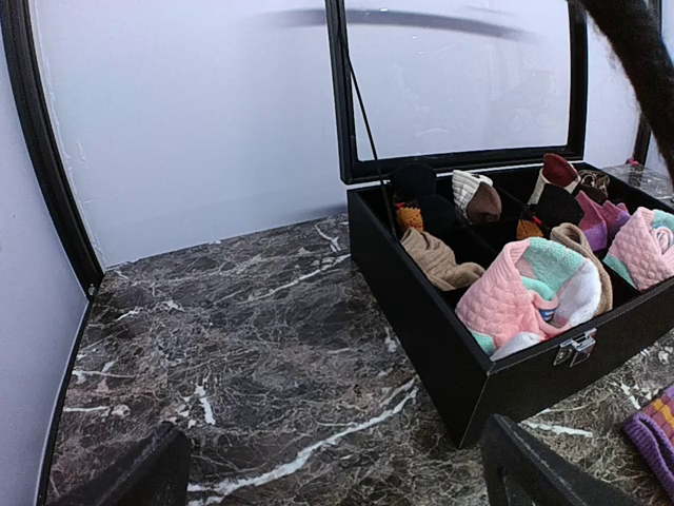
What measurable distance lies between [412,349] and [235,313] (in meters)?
0.163

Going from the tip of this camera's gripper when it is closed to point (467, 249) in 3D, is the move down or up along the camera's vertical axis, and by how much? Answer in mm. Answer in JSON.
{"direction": "up", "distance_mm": 59}

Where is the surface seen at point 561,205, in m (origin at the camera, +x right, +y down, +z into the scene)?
(0.190, -0.040, 0.250)

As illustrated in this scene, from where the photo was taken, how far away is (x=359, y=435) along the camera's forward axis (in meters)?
0.209

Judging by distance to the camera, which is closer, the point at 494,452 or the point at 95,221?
the point at 494,452

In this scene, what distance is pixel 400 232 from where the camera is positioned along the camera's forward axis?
0.324 m

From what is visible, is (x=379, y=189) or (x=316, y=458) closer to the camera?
(x=316, y=458)

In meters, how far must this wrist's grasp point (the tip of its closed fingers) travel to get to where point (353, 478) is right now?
0.120

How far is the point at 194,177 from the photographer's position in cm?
42.9

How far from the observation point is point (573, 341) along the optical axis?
16.0 cm

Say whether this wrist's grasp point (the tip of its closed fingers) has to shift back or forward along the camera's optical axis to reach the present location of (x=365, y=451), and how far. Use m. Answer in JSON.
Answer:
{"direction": "forward", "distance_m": 0.106}

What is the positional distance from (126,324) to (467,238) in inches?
13.04

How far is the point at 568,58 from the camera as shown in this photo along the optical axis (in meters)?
0.487

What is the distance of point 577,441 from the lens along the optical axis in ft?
0.575

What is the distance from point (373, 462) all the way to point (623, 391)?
0.198m

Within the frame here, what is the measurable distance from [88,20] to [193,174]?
24.1 cm

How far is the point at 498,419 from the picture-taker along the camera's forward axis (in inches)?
3.35

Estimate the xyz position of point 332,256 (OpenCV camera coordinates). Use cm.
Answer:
(0.4, 0.2, 39.2)

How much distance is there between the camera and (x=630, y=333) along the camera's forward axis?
0.191 metres

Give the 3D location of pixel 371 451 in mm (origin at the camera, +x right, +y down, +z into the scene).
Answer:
(26, 121, 198)

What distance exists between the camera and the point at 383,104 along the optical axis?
17.76 inches

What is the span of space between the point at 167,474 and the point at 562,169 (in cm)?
41.4

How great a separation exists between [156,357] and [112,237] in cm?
23.9

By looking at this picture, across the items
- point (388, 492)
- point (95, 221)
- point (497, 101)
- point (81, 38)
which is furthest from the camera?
point (497, 101)

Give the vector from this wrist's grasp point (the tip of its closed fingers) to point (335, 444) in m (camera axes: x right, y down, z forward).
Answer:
(0.002, 0.064, 0.113)

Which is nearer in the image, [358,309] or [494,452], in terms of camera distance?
[494,452]

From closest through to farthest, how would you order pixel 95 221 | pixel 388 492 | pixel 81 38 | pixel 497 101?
1. pixel 388 492
2. pixel 81 38
3. pixel 95 221
4. pixel 497 101
